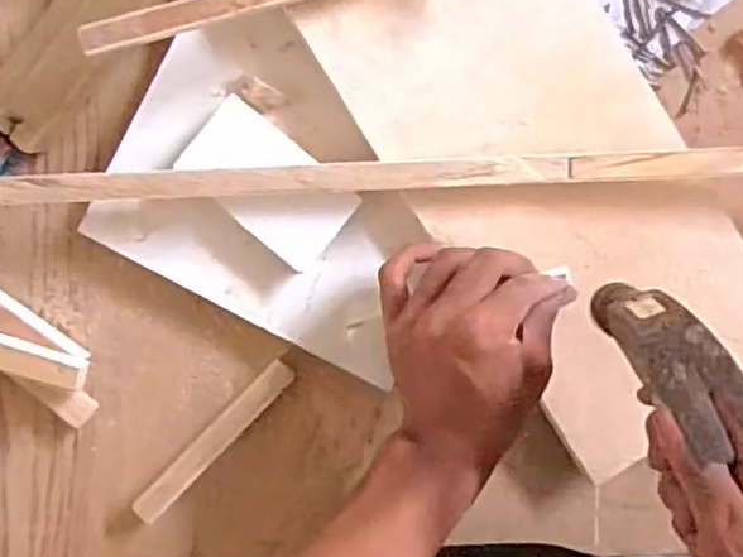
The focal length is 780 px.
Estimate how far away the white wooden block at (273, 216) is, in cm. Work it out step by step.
Endpoints: (201, 127), (333, 241)
True size ≈ 11.5 cm
Size in the image = √((333 − 201)² + (241 − 127)²) = 174 px
Distance from the camera = focal length × true size / size in the image = 780 × 11.5 / 174 = 51.6 cm
